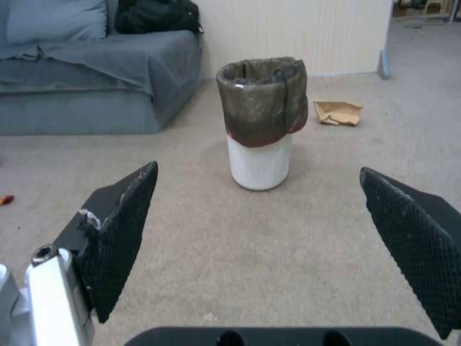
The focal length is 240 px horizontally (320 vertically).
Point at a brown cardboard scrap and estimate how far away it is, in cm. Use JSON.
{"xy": [337, 112], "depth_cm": 101.4}
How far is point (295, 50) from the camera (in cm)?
157.1
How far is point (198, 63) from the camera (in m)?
1.446
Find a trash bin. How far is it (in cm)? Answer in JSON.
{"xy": [261, 120], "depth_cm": 60.9}
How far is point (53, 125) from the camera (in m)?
1.182
